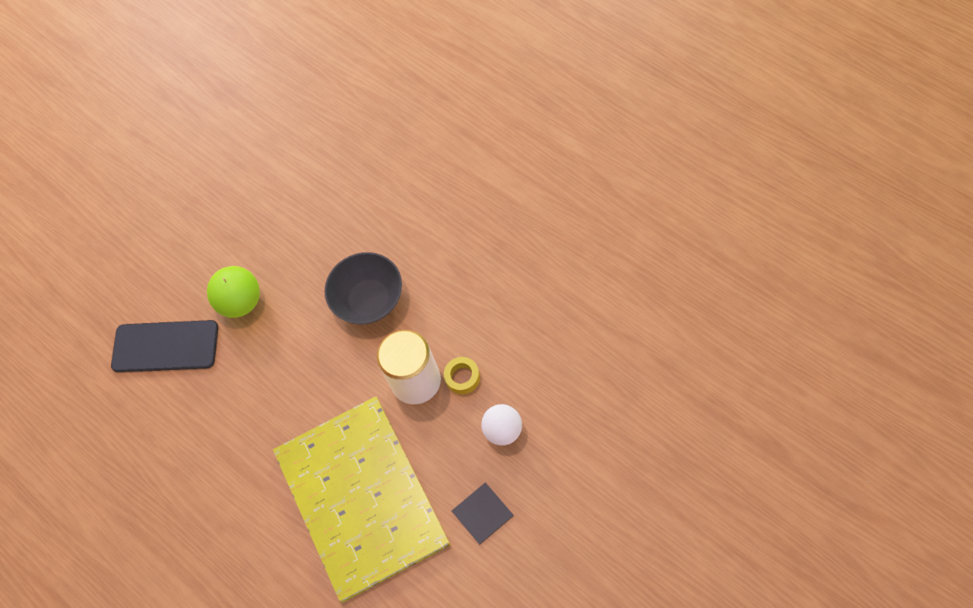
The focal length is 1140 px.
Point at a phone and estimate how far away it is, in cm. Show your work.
Location: (165, 346)
Endpoints: (113, 348), (216, 344)
Span in pixels = sqrt((216 - 113)**2 + (348 - 344)**2) = 103 px
Physical span ~ 16.1 cm
Depth = focal length * physical span / span in pixels = 1140 * 16.1 / 103 = 178.2 cm
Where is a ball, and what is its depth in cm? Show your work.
Location: (502, 425)
Endpoints: (492, 443), (510, 406)
Span in pixels = sqrt((510 - 492)**2 + (443 - 406)**2) = 41 px
Physical span ~ 5.5 cm
Depth = focal length * physical span / span in pixels = 1140 * 5.5 / 41 = 152.9 cm
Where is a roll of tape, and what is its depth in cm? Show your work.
Location: (457, 365)
Endpoints: (456, 358), (467, 393)
Span in pixels = sqrt((467 - 456)**2 + (393 - 358)**2) = 37 px
Physical span ~ 5.6 cm
Depth = focal length * physical span / span in pixels = 1140 * 5.6 / 37 = 172.5 cm
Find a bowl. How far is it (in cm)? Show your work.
Location: (363, 288)
Endpoints: (324, 288), (401, 288)
Span in pixels = 401 - 324 = 77 px
Physical span ~ 11.5 cm
Depth = focal length * physical span / span in pixels = 1140 * 11.5 / 77 = 170.3 cm
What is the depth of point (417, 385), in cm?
158.4
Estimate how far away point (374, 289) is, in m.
1.731
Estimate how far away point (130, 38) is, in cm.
199.7
